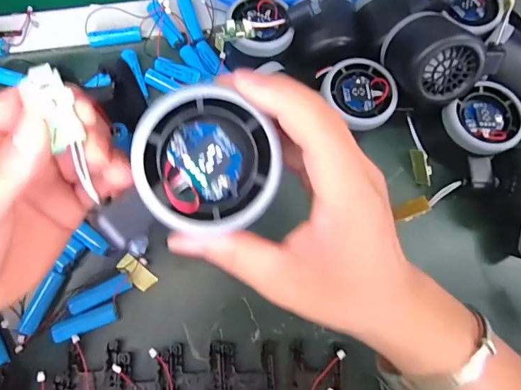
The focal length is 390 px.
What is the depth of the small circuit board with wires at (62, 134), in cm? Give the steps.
Edges: (28, 70), (100, 201)
Real size: about 5.9 cm
Size in the image = sqrt((100 - 28)^2 + (201 - 70)^2) = 149 px
Depth = focal length * real size / size in the image = 390 * 5.9 / 149 = 15.4 cm
